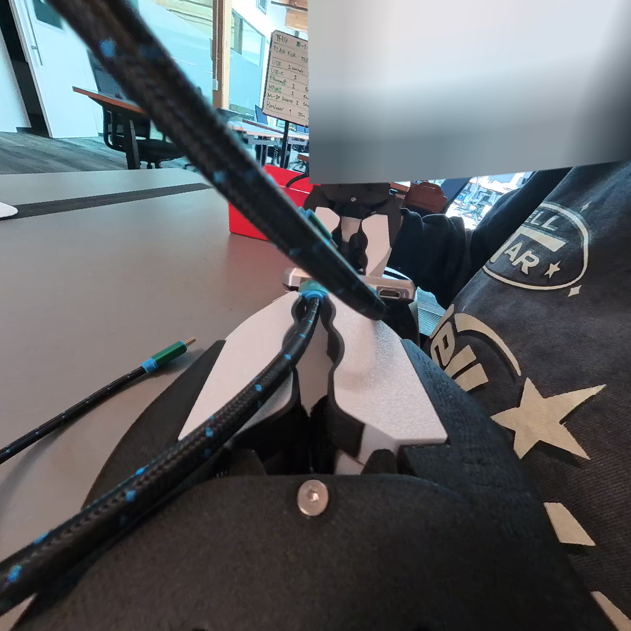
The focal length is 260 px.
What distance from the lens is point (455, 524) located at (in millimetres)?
46

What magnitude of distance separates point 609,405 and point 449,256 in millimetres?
286

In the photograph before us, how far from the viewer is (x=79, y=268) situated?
30.1cm

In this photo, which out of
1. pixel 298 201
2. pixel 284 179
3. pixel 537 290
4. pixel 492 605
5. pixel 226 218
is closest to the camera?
pixel 492 605

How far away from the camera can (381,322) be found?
104mm

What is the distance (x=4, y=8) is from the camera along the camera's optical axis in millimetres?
2909

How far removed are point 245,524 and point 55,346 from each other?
258 millimetres

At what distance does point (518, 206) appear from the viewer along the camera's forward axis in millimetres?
303

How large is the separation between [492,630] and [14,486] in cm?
21.4

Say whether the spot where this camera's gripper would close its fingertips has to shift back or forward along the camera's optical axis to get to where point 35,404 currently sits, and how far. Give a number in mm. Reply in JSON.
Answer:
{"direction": "forward", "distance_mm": 30}

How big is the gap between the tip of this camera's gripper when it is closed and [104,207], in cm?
50.7

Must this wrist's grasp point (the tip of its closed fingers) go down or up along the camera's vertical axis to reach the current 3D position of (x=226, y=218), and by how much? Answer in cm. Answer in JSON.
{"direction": "up", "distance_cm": 19.4}

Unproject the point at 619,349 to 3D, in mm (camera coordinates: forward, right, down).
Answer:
(134, 154, 17)

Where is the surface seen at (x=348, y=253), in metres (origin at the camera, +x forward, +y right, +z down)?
(0.299, 0.037, -0.070)

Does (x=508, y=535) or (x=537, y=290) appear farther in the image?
(x=537, y=290)

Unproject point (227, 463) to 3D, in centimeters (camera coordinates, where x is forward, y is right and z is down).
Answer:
(6.1, -2.0, 3.4)

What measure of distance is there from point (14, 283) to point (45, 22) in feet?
17.73

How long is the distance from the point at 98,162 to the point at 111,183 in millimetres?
3713

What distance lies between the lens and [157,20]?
12.942 ft

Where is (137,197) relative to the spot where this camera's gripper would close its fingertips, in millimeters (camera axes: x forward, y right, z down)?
(393, -359, -230)

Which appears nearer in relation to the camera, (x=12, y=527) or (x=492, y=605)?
(x=492, y=605)

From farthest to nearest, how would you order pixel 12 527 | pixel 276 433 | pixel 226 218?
pixel 226 218 → pixel 12 527 → pixel 276 433

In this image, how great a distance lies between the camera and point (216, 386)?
0.252 ft

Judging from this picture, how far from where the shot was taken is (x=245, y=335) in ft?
0.32

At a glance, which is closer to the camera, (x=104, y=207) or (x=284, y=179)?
(x=104, y=207)

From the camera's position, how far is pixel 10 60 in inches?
121.58

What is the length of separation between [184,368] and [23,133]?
17.695ft
